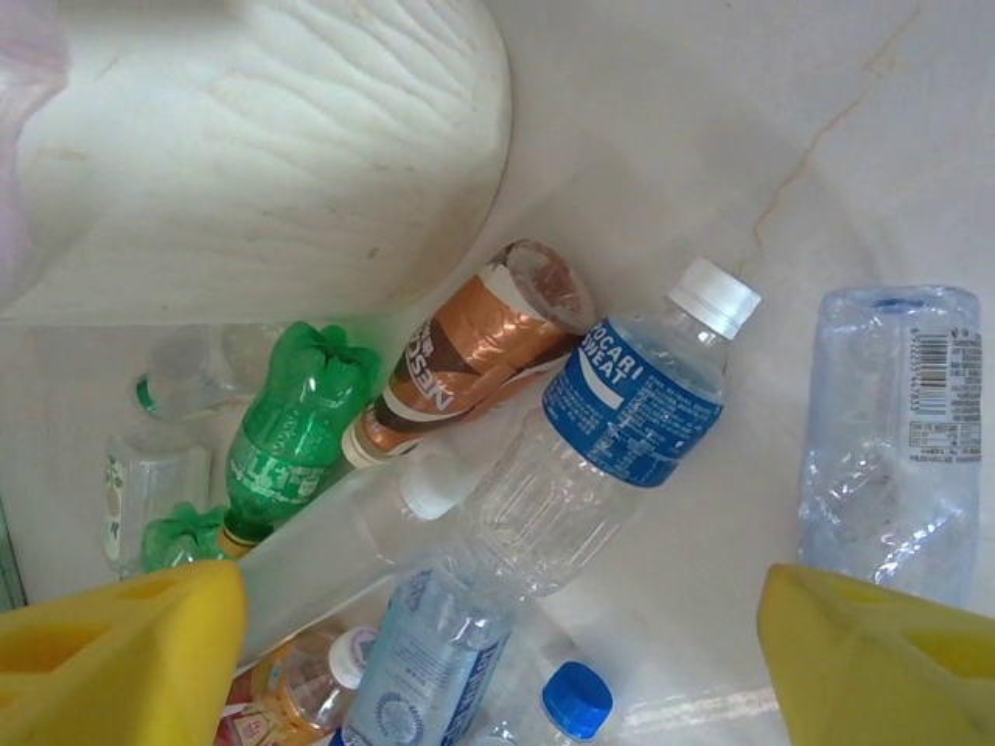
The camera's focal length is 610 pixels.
If someone subtracted the length of the white cap at pixel (x=709, y=294) from the length of the green bottle at pixel (x=285, y=451) and got a negative number, did they make an error? Yes.
Would a small pan to the right move the white cap at pixel (x=709, y=294) closer to the edge of the picture? No.
If the arm must approach the white cap at pixel (x=709, y=294) from the side without crossing over the green bottle at pixel (x=285, y=451) in the image, should it come from the left or right? Right.
If the left arm grips the green bottle at pixel (x=285, y=451) across its width and the right arm grips the white cap at pixel (x=709, y=294) the same way, which arm's gripper is open wider, right arm or left arm? Left arm.
